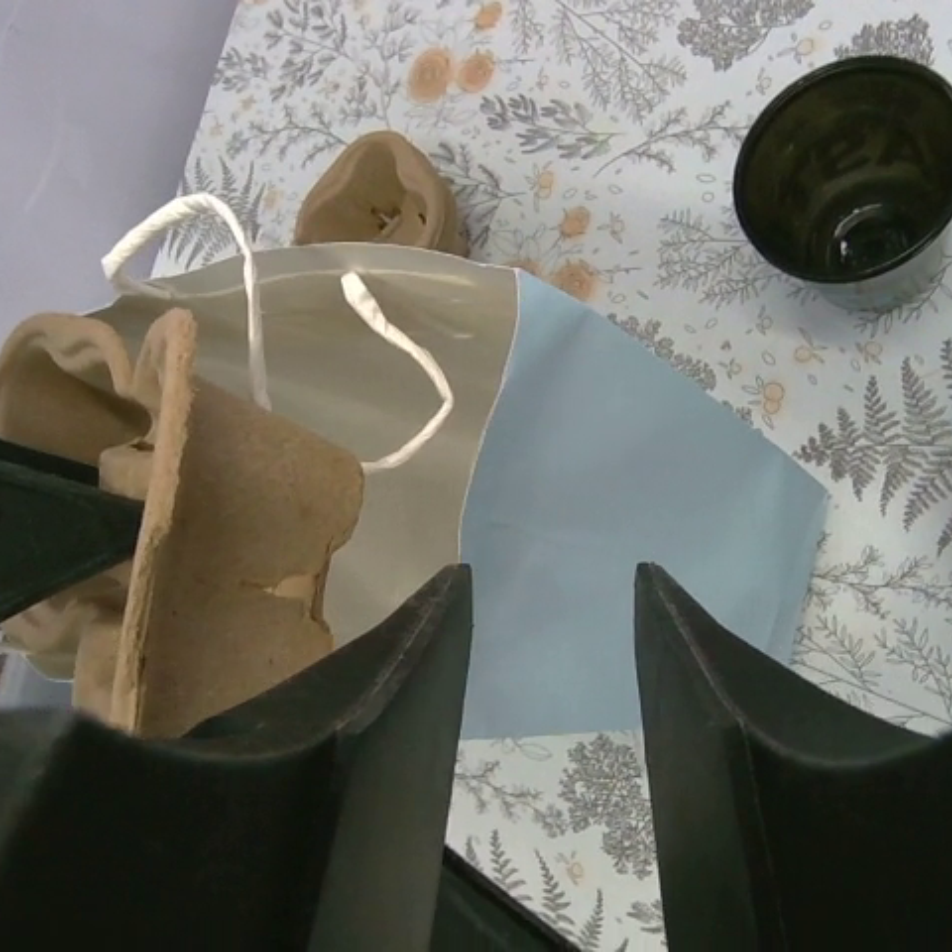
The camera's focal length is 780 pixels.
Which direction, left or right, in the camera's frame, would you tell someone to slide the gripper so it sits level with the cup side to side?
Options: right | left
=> right
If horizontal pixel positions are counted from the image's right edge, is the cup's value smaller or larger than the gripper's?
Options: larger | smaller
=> smaller
